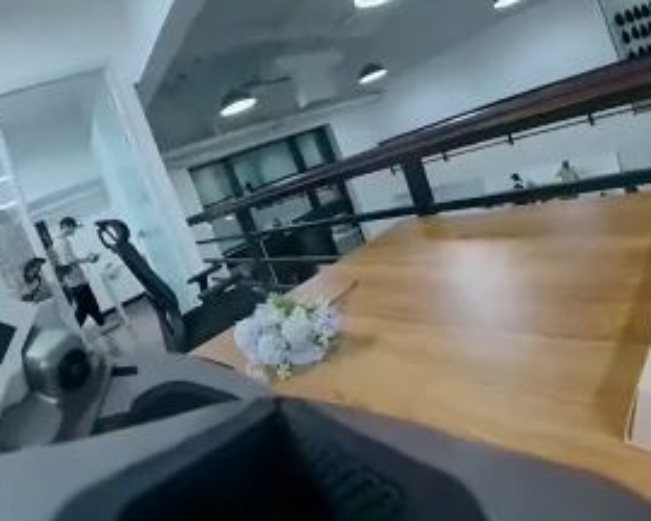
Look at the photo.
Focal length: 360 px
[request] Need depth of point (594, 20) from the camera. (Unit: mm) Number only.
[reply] 3651
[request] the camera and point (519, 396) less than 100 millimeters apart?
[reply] nope
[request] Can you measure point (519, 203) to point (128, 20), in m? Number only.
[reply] 2.765
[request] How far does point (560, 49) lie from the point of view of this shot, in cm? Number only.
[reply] 412.3
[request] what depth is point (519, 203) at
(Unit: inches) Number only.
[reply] 35.7
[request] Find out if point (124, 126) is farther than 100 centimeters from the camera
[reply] yep
